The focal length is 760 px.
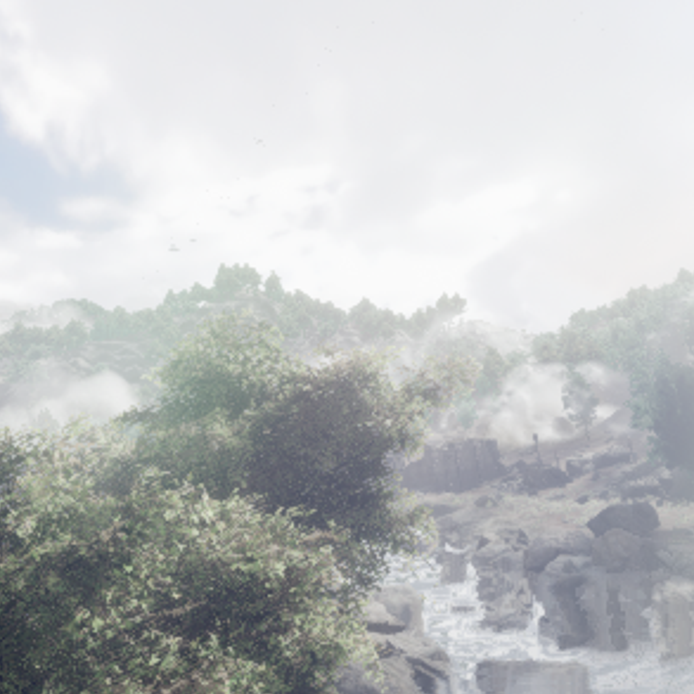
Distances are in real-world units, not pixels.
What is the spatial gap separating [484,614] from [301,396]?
4643 centimetres

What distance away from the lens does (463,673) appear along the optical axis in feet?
144

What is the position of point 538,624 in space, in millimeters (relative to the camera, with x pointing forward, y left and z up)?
(52929, -13149, -17586)

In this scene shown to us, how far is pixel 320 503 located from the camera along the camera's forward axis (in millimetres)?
22844

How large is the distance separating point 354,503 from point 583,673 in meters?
23.5

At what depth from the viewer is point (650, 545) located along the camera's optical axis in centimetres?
5429

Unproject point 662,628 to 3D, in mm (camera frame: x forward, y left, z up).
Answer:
(47185, -19271, -16474)

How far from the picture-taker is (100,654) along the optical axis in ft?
38.7

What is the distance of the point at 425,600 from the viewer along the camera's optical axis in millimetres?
64514

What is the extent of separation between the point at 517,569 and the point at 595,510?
18.2 meters

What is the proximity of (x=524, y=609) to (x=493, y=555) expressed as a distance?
278 inches

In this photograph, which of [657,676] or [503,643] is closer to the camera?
[657,676]

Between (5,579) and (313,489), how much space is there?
49.8 ft

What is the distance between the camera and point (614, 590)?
51520 mm

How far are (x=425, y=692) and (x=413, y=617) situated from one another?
1256 centimetres

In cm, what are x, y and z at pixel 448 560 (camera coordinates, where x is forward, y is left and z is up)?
(7459, -1023, -1883)

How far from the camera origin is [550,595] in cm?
5532

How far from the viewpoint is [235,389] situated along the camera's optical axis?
2193 cm

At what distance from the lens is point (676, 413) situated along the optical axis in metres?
65.3
